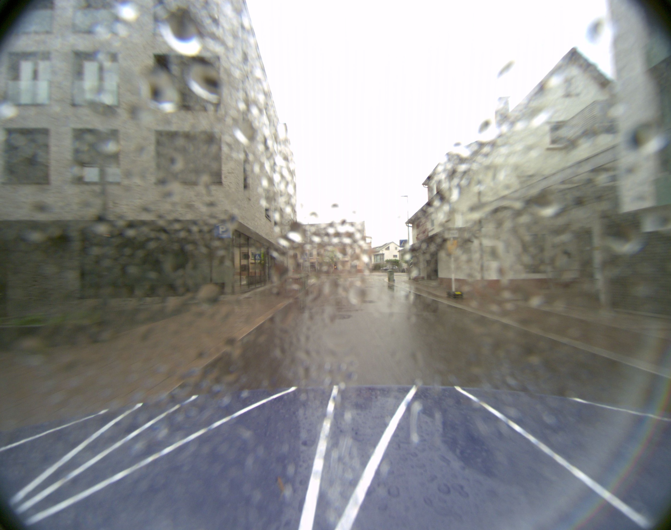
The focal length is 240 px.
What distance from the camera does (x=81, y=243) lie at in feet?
38.9

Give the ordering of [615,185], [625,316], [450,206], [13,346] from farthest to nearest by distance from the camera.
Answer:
[450,206]
[625,316]
[615,185]
[13,346]

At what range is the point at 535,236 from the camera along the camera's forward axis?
10367 millimetres

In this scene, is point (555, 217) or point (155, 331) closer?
point (155, 331)

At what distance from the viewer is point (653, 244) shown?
7462mm

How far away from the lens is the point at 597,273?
920cm

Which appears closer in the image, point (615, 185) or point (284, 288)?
point (615, 185)

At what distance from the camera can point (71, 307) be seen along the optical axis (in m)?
11.7

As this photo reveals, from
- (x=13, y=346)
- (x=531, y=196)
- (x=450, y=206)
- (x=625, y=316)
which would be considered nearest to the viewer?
(x=13, y=346)

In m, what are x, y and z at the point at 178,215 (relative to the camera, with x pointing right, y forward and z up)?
(-6.79, 10.09, 2.25)

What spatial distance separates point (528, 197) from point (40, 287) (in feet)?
71.2

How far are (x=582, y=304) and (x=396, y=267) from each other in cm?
5393

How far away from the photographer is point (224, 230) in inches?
414

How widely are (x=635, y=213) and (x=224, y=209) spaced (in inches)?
491

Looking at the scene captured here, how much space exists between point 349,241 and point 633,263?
46.3m

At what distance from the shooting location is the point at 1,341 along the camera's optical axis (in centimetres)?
465

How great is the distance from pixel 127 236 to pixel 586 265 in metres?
22.7

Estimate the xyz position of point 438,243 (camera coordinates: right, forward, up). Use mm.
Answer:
(6492, 15059, 1508)

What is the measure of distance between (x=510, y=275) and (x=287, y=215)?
2189 centimetres

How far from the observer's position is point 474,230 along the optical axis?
34.6 ft

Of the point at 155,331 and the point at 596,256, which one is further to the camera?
the point at 596,256

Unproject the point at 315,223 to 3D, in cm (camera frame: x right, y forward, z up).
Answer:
(-540, 6076, 1140)

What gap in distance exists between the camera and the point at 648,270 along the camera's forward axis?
762cm
